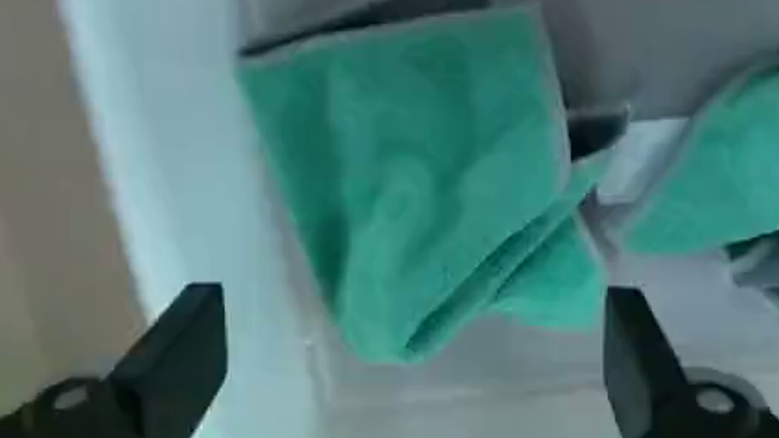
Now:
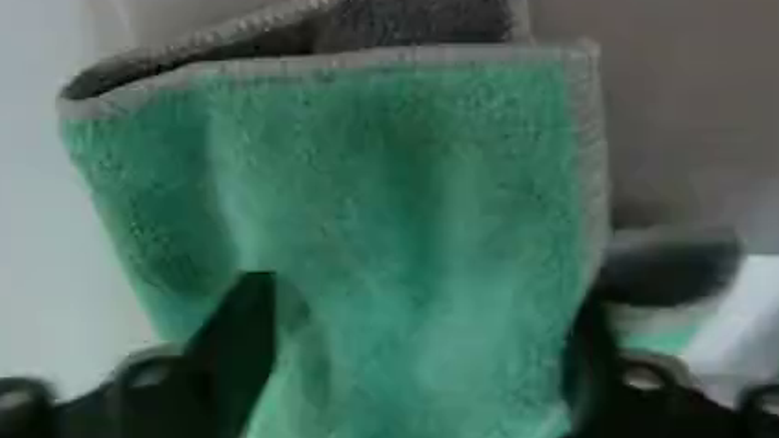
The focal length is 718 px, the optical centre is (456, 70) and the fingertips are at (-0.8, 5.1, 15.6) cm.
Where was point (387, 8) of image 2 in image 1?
out of view
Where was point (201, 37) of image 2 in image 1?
[307, 22]
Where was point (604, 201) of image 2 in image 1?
[557, 91]
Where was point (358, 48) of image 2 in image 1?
[405, 19]
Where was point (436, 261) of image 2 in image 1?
[465, 134]
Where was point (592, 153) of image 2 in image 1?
[545, 64]
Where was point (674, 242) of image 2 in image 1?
[589, 111]
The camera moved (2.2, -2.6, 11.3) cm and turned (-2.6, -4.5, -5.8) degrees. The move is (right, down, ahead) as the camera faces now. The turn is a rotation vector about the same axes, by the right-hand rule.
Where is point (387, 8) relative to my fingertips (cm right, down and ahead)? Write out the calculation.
In image 1: out of view, so can't triangulate
Depth by eye: about 14.1 cm
Right of the camera = (x - centre x) * depth / focal length = (387 - 456) * 14.1 / 718 = -1.4 cm
Down from the camera = (y - centre y) * depth / focal length = (8 - 70) * 14.1 / 718 = -1.2 cm
From the fingertips = (right, down, depth) - fingertips = (-1.4, -1.2, 14.1) - (-0.8, 5.1, 15.6) = (-0.6, -6.3, -1.5) cm
Would the fingertips close on that exact spot? no
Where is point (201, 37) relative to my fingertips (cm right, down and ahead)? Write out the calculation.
In image 1: (307, 22)
Lens distortion: small
Without the rotation = (307, 22) rotated by (2.6, 4.5, 5.8) degrees = (372, -22)
Disparity in x = 372 - 201 = 171 px
Pixels from centre = 372 - 456 = -84 px
Depth = (focal length * move right - pixels from centre * move ahead) / disparity = (718 * 2.2 - (-84) * 11.3) / 171 = (1579.6 - (-949.2)) / 171 = 2528.8 / 171 = 14.8 cm
Right of the camera = (x - centre x) * depth / focal length = (201 - 456) * 14.8 / 718 = -5.3 cm
Down from the camera = (y - centre y) * depth / focal length = (37 - 70) * 14.8 / 718 = -0.7 cm
From the fingertips = (right, down, depth) - fingertips = (-5.3, -0.7, 14.8) - (-0.8, 5.1, 15.6) = (-4.5, -5.8, -0.8) cm
Would the fingertips close on that exact spot? no
